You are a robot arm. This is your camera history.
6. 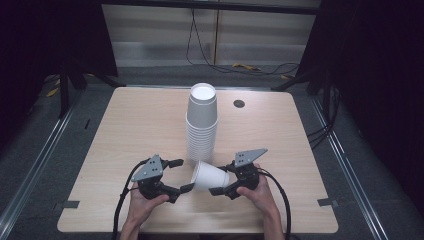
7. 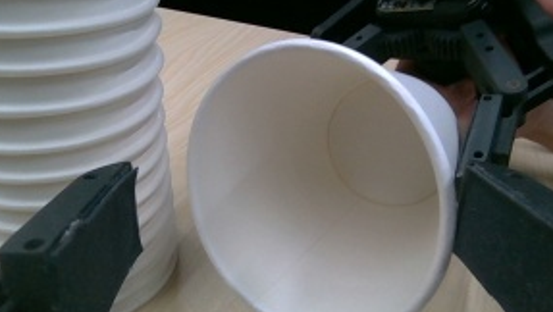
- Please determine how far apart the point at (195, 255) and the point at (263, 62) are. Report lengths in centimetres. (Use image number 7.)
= 13.8
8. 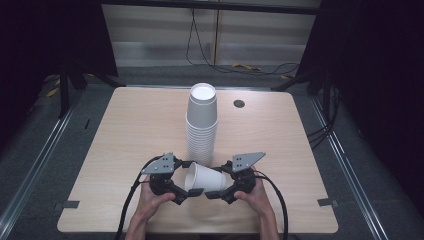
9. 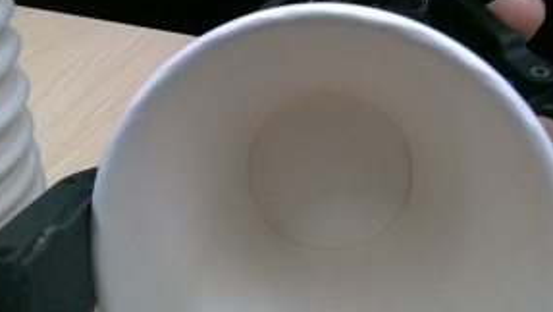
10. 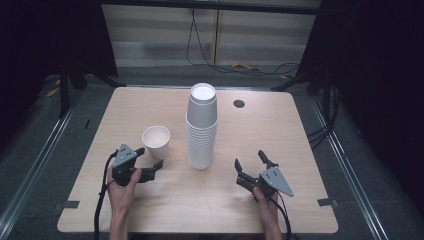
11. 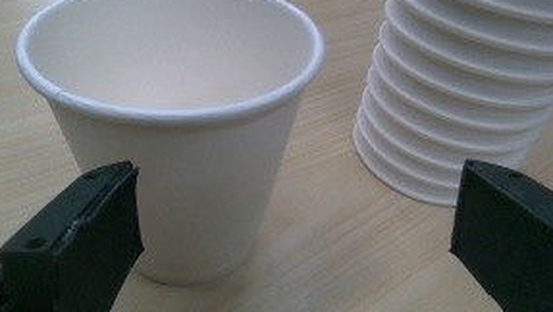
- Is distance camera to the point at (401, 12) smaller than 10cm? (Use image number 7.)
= no
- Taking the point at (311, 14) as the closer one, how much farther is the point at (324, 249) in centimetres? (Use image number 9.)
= 5.6
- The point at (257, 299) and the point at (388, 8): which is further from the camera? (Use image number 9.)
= point at (388, 8)
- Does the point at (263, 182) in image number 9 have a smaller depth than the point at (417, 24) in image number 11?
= yes
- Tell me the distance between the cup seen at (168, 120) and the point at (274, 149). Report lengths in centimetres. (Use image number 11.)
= 4.0
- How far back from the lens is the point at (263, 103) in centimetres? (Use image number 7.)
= 13.8
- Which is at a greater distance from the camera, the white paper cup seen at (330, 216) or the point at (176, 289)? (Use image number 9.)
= white paper cup seen at (330, 216)
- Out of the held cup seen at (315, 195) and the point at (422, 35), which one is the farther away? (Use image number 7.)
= point at (422, 35)
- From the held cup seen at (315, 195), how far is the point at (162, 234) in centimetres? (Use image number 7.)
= 8.2
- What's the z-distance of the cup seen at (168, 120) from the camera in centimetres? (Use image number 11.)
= 9.6
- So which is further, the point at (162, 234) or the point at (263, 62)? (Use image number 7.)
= point at (162, 234)
